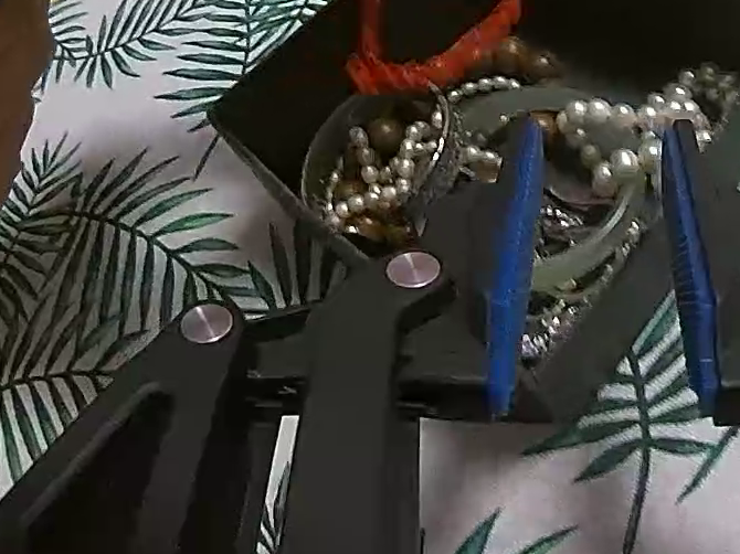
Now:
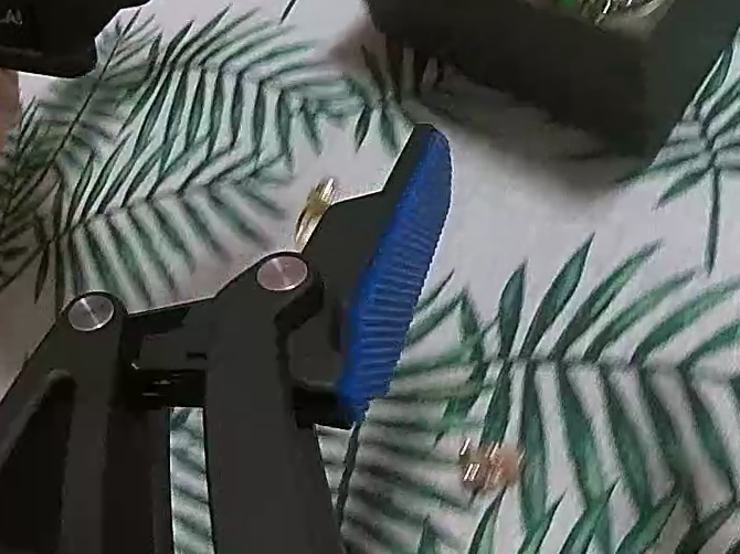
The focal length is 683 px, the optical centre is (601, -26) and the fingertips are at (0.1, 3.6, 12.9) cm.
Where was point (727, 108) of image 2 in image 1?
[672, 364]
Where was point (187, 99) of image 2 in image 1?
[102, 262]
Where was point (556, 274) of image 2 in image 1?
[456, 547]
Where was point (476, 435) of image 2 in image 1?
out of view
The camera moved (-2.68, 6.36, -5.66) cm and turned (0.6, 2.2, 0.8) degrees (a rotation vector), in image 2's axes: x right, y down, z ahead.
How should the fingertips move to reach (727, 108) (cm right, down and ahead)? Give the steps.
Same point in image 1: (672, 364)
Lens distortion: too large to triangulate
Depth by eye: about 21.9 cm
Right of the camera = (x - centre x) * depth / focal length = (727 - 601) * 21.9 / 683 = 4.0 cm
Down from the camera = (y - centre y) * depth / focal length = (108 - (-26)) * 21.9 / 683 = 4.3 cm
Offset = (right, down, depth) - fingertips = (4.0, 4.3, 21.9) - (0.1, 3.6, 12.9) = (3.9, 0.7, 9.0) cm
Between the fingers? no
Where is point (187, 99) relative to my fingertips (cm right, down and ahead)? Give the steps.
Same point in image 1: (102, 262)
Lens distortion: too large to triangulate
Depth by eye: about 24.1 cm
Right of the camera: about -17.1 cm
Down from the camera: about 5.2 cm
Offset = (right, down, depth) - fingertips = (-17.1, 5.2, 24.1) - (0.1, 3.6, 12.9) = (-17.2, 1.6, 11.2) cm
Between the fingers? no
